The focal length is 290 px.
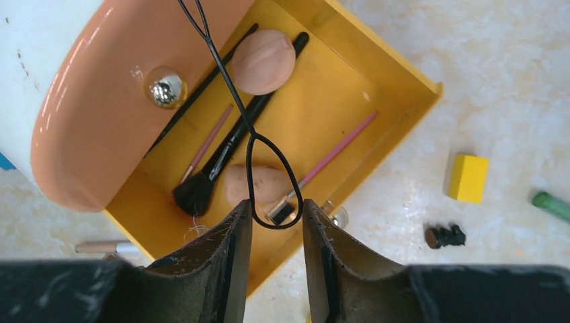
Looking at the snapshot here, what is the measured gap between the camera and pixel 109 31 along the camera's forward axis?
119 mm

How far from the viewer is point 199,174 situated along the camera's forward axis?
26.4 centimetres

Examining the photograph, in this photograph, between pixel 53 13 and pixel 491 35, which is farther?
pixel 491 35

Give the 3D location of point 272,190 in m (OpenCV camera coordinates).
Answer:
(-0.010, 0.021, 0.235)

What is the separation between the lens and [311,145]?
0.258 m

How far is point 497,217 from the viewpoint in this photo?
32.9 centimetres

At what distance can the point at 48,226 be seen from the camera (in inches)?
16.40

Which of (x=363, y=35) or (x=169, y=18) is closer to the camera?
(x=169, y=18)

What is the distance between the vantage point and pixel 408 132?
17.9 centimetres

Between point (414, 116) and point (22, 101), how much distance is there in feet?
0.703

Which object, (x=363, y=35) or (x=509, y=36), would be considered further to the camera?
(x=509, y=36)

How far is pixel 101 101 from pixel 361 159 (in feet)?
0.631

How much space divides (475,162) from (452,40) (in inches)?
5.54

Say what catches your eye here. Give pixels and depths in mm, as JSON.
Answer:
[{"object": "green stick", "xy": [551, 205], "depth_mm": 306}, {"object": "yellow block", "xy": [468, 177], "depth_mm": 309}, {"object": "black brush", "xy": [222, 158], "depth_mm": 258}]

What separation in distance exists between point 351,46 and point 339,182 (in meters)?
0.110

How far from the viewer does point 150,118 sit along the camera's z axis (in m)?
0.177

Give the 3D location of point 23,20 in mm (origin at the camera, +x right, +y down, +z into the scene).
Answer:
(-106, -58, 116)

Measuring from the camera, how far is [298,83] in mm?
256
